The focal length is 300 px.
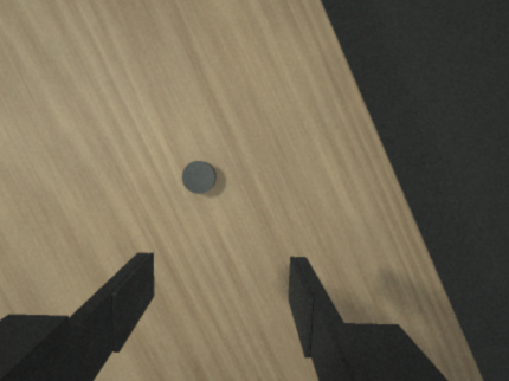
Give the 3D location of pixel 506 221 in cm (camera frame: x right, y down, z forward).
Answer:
(90.0, 11.2, 111.3)

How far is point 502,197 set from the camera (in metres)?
1.106

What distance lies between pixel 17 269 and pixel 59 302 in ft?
0.153

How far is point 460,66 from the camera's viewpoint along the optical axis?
106.8 centimetres

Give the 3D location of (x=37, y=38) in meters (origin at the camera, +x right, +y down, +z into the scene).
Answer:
(-0.180, -0.126, 0.245)

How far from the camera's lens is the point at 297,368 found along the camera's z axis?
0.897ft

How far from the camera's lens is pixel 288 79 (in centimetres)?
25.5

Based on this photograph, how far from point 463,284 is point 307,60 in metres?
1.211

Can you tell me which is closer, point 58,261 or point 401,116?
point 58,261

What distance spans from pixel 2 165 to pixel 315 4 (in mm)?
295

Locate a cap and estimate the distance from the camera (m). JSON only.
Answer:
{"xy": [199, 177], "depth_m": 0.246}

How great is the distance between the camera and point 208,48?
251 mm

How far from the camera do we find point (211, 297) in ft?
0.872

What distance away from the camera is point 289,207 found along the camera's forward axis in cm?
26.3

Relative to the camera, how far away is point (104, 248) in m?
0.259

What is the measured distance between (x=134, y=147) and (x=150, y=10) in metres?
0.113
